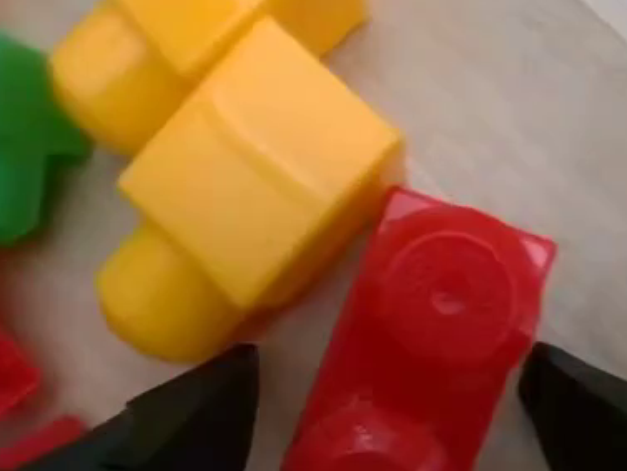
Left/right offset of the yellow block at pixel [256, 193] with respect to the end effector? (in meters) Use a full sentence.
The left/right gap between the gripper fingers and the yellow block at pixel [256, 193] measures 0.024 m left.
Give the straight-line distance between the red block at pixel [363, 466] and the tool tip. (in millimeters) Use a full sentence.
Measured from the fingertips, the red block at pixel [363, 466] is 40 mm away.
